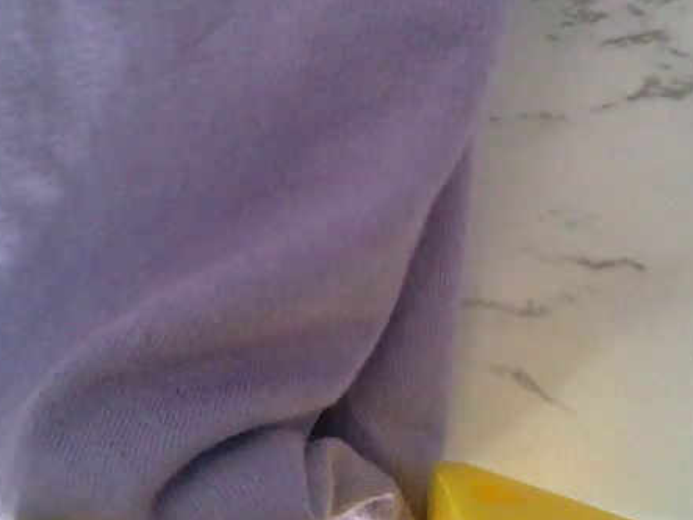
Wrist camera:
the spot at pixel (14, 364)/the spot at pixel (197, 121) farther from lens ... spot at pixel (14, 364)
camera range to the spot at pixel (581, 276) (cm) ... 8.4
estimated 3D distance, the spot at pixel (581, 276) to the spot at pixel (207, 13) (cm) ... 6.2
true distance the spot at pixel (449, 229) to the spot at pixel (690, 46) (cm) ... 3.6
depth reading for the spot at pixel (135, 334) (cm) ... 7.6
